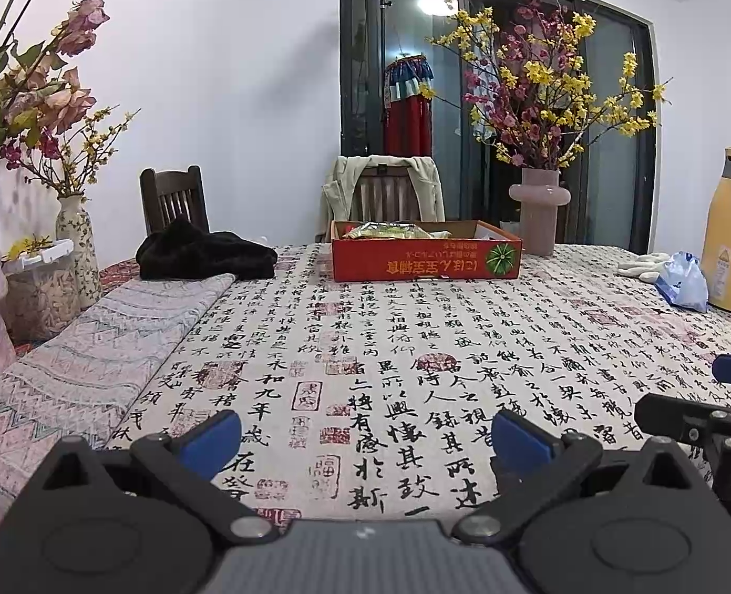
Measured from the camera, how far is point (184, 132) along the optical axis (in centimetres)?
123.3

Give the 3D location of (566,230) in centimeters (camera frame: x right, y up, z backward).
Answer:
(211.0, 72.0, -371.3)

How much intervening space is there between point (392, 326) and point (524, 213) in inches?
21.99

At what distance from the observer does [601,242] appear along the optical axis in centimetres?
254.2

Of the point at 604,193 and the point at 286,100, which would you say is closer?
the point at 286,100

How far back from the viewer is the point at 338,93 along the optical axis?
6.635 feet

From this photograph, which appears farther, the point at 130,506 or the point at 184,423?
the point at 184,423

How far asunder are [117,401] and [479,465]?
0.299m

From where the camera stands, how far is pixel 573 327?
0.453 meters

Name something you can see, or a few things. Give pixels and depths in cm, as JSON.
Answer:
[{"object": "blue bag", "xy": [684, 283], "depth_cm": 50.5}, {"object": "black garment", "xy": [206, 257], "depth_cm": 65.6}]

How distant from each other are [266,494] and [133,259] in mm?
875

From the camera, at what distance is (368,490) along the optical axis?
0.223 meters

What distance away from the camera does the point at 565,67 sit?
682 mm

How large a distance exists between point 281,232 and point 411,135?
894 millimetres

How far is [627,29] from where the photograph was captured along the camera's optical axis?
197.9 centimetres

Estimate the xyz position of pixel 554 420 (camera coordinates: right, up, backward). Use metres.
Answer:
(0.152, -0.098, -0.279)

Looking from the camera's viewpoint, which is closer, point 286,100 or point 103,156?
point 103,156

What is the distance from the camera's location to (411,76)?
1546 mm
